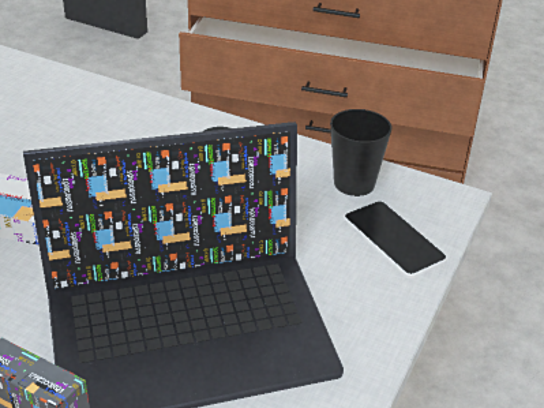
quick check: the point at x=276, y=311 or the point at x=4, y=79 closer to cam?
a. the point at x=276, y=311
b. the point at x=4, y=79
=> a
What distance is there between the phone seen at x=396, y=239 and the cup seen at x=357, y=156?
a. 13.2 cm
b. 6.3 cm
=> a
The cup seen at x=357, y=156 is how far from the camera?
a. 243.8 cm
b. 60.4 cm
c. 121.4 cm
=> c
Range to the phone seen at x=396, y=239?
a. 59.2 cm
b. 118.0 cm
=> b
